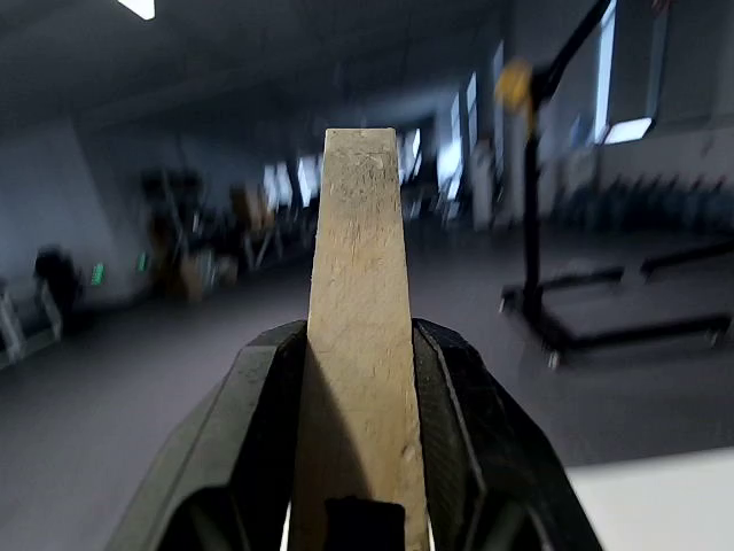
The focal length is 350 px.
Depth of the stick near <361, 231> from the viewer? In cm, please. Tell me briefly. Looks like 10.9 cm.
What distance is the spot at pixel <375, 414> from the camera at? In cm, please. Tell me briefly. About 7.9 cm from the camera.
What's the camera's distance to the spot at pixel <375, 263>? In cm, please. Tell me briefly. Estimated at 10.2 cm.
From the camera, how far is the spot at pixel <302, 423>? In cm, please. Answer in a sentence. Its depth is about 7.9 cm.
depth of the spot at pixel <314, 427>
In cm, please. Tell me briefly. Roughly 7.9 cm from the viewpoint.
